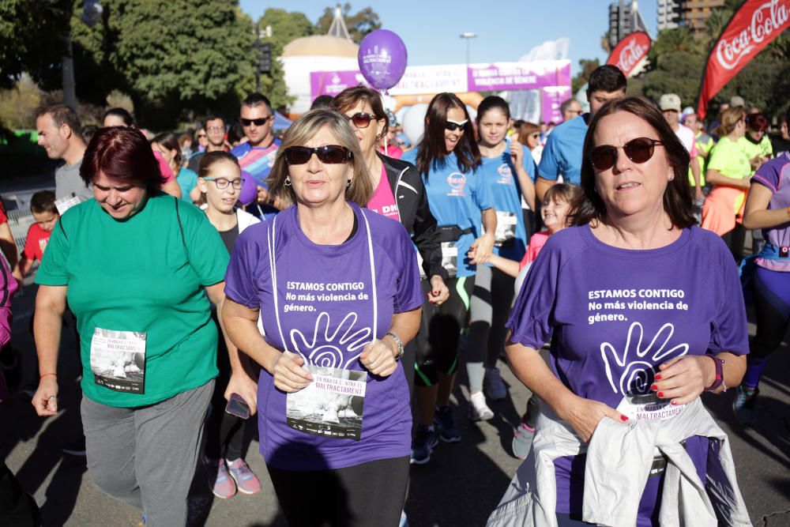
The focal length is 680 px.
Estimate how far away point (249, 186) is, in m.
4.65
